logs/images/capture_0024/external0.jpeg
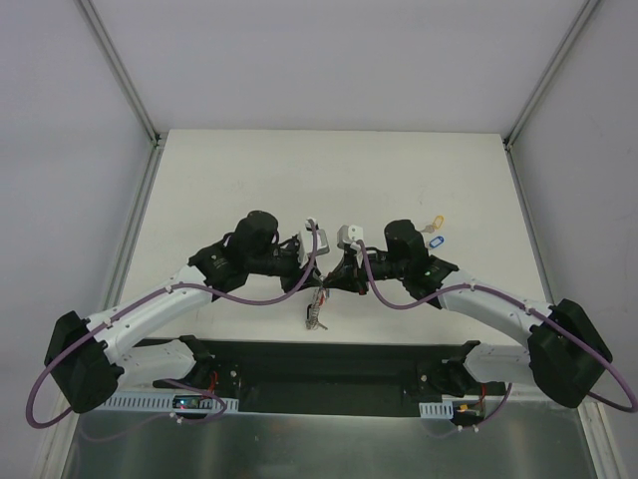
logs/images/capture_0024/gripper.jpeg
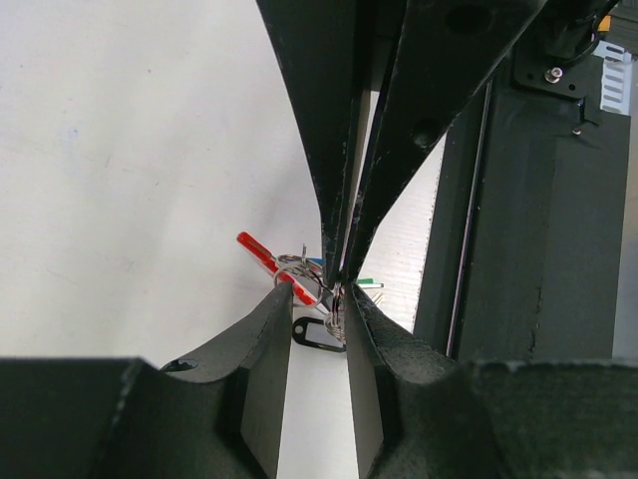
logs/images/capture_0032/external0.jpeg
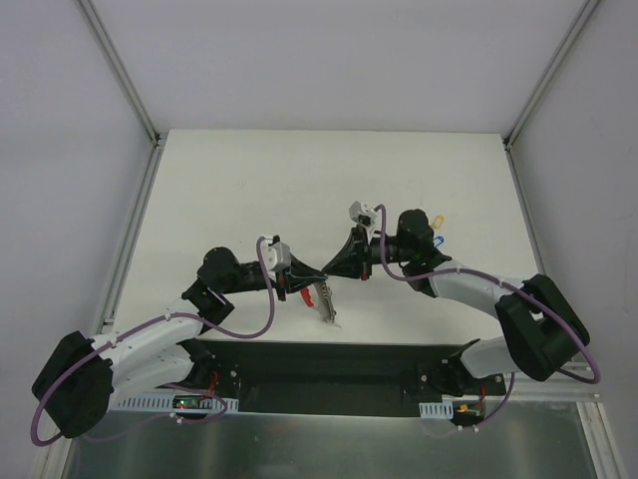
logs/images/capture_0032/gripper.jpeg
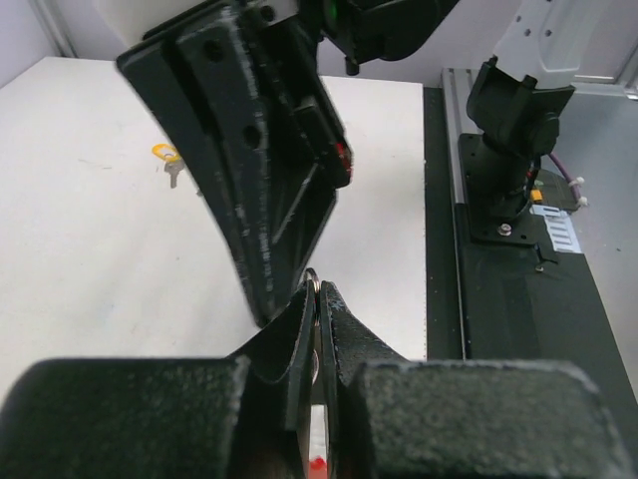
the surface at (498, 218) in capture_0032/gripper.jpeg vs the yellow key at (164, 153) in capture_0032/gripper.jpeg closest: The surface at (498, 218) in capture_0032/gripper.jpeg.
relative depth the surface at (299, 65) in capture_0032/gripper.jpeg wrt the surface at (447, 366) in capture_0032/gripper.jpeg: 0.14 m.
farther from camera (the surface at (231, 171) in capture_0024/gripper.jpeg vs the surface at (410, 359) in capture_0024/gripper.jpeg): The surface at (231, 171) in capture_0024/gripper.jpeg.
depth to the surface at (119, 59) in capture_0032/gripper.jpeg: 0.15 m.
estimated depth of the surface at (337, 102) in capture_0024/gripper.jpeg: 0.09 m.
